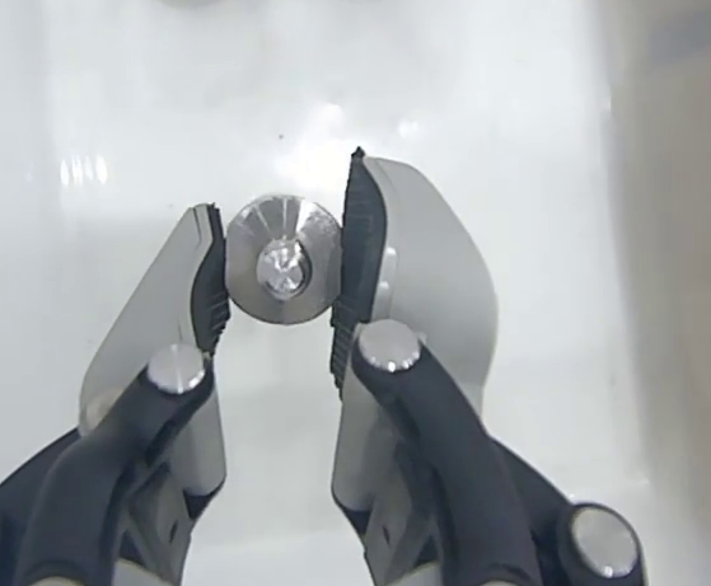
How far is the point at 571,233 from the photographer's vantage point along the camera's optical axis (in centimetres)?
19.6

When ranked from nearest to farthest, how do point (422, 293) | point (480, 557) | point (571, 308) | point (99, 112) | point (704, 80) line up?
point (480, 557) → point (422, 293) → point (704, 80) → point (99, 112) → point (571, 308)

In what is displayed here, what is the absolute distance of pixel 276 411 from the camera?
0.636 feet

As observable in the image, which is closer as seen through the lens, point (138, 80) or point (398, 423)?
point (398, 423)

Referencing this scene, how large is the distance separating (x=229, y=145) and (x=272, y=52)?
0.103 feet

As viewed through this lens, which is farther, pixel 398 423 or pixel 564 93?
pixel 564 93

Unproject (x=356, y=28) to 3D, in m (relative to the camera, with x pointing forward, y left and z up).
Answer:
(0.179, 0.000, 0.081)

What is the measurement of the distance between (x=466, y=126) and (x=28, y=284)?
0.458 ft

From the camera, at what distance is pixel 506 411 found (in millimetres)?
204

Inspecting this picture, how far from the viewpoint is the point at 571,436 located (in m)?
0.207

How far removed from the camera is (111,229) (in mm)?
179

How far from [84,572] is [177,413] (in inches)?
0.91

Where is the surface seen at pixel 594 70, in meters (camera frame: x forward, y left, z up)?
(0.187, -0.074, 0.069)

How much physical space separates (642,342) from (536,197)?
2.19 inches

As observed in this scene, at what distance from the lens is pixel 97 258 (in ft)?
0.588

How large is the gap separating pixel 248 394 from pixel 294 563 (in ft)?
0.186

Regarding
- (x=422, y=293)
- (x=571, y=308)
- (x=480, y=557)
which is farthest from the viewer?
(x=571, y=308)

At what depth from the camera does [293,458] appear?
0.197 meters

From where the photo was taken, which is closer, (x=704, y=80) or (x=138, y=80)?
(x=704, y=80)

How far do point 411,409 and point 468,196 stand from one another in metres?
0.120

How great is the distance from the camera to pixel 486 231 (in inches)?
7.62

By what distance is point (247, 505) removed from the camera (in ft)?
0.648

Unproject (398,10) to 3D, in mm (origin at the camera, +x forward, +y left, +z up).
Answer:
(180, -13, 87)
